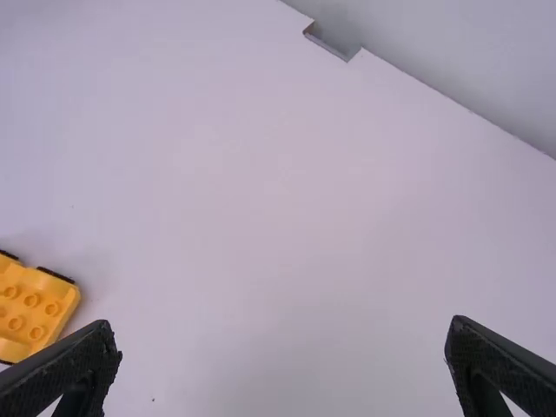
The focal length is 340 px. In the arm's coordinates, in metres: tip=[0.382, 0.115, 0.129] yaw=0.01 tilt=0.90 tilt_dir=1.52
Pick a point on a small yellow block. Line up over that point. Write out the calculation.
Small yellow block: at (39, 301)
Going straight down, the gripper lands at: (263, 360)
Gap right in the image ~ -0.153 m
Gap up in the image ~ 0.035 m
Image right, in the arm's axes = (cos(yaw), sin(yaw)) = (cos(0.01), sin(0.01)) = (1.000, 0.010)
Image up, in the arm's axes = (-sin(yaw), cos(yaw)) = (-0.010, 1.000)
Move = gap right * image right + gap up * image up = -0.153 * (1.000, 0.010) + 0.035 * (-0.010, 1.000) = (-0.153, 0.033) m
New position = tip + move = (0.382, 0.115) + (-0.153, 0.033) = (0.229, 0.148) m
Length of the move = sqrt((-0.153)**2 + 0.033**2) = 0.157 m
Lined up to begin with (within 0.02 m)? 0.157 >= 0.02, so no
